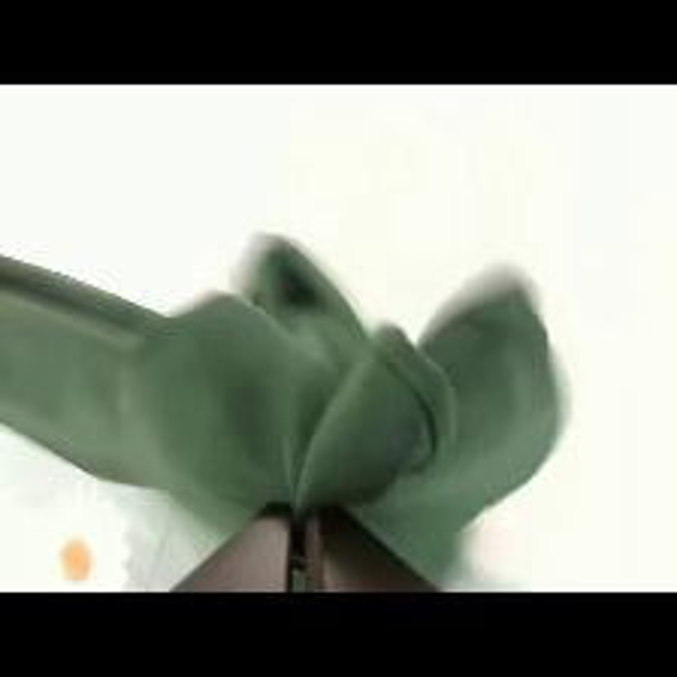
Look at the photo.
Which lies at the greater depth: the surface at x=636, y=267 or the surface at x=219, y=210?
Answer: surface at x=219, y=210
What's the camera's distance to the surface at x=430, y=173 in mm? Roughly is fine.
Answer: 436
Depth of the surface at x=548, y=255 from the viewer in mm? Roughly is fine.
Answer: 401
Along the viewing direction, how far away is the surface at x=318, y=158 in mm? Roughly is fine.
Answer: 476
